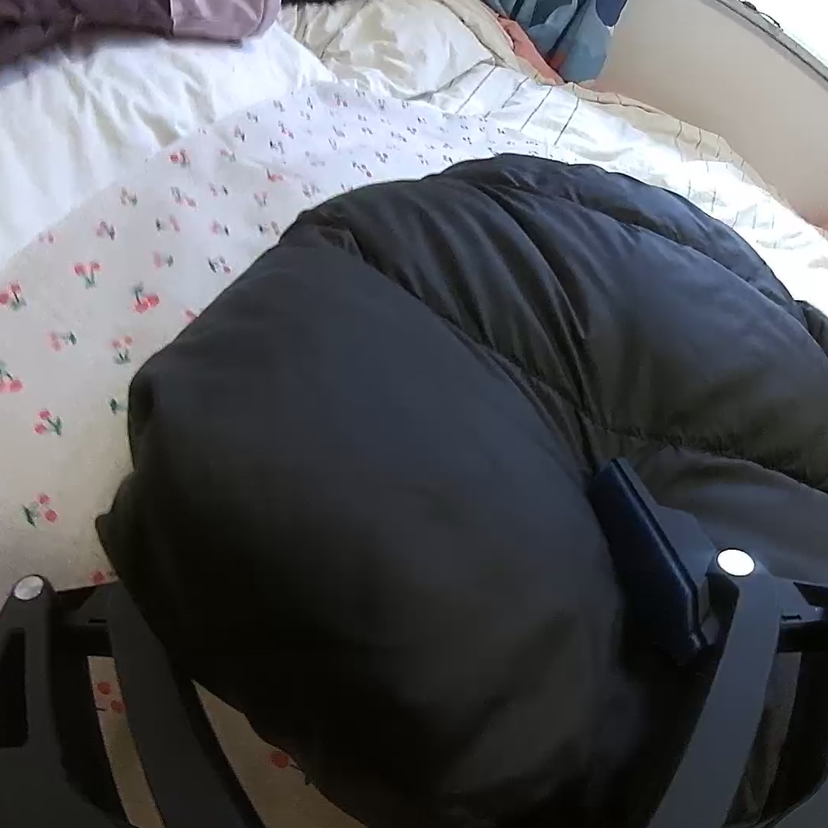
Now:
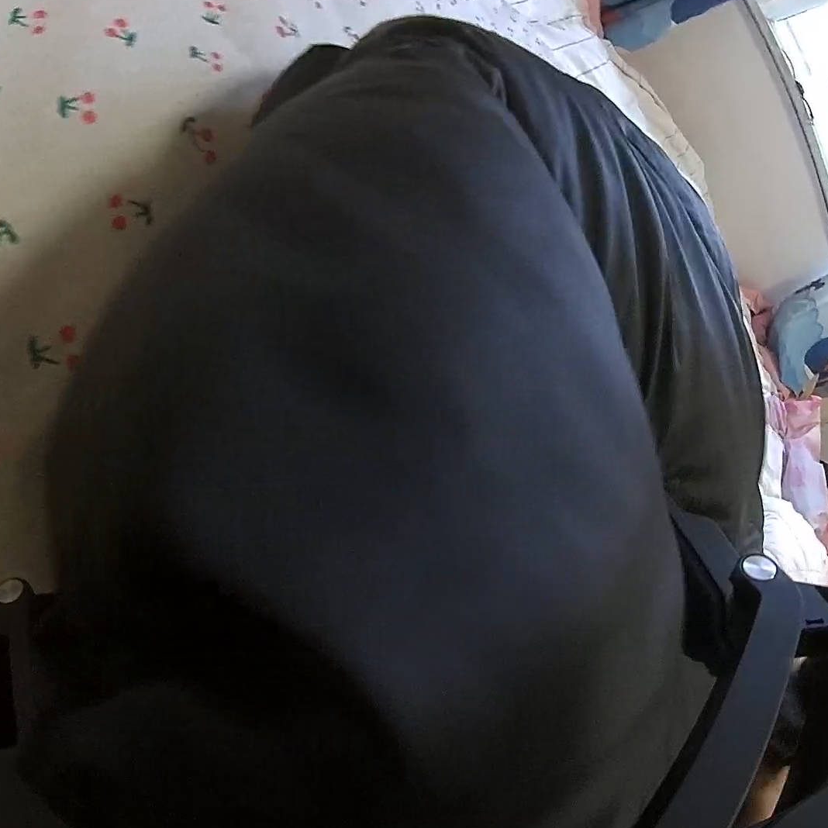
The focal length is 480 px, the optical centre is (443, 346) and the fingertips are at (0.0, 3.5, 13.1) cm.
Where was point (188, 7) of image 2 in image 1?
[101, 359]
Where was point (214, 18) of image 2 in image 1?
[126, 356]
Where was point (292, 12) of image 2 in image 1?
[200, 296]
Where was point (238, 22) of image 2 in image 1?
[150, 346]
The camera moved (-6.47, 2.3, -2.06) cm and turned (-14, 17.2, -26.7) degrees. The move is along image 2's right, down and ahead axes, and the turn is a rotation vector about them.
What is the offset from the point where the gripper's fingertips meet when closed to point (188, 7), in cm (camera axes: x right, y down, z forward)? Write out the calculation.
In image 1: (101, 359)
Lens distortion: too large to triangulate
Depth by eye ≈ 11.8 cm
Right of the camera ≈ -8.9 cm
Down from the camera ≈ -11.9 cm
From the fingertips = (right, down, depth) - fingertips = (-8.9, -11.9, 11.8) - (0.0, 3.5, 13.1) = (-8.9, -15.4, -1.3) cm
Between the fingers? no
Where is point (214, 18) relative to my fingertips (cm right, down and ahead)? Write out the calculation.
In image 1: (126, 356)
Lens distortion: large, but it mostly cancels out here
Without the rotation = (126, 356) rotated by (14, -17.2, 26.7) degrees = (-99, -24)
Parallax in x = -99 - 214 = -313 px
Pixels from centre = -99 - 443 = -542 px
Depth = (focal length * move right - pixels from centre * move ahead) / parallax = (480 * (-6.47) - (-542) * (-2.06)) / (-313) = (-3105.6 - 1116.52) / (-313) = -4222.12 / (-313) = 13.5 cm
Right of the camera ≈ -8.7 cm
Down from the camera ≈ -12.5 cm
From the fingertips = (right, down, depth) - fingertips = (-8.7, -12.5, 13.5) - (0.0, 3.5, 13.1) = (-8.7, -16.0, 0.4) cm
Between the fingers? no
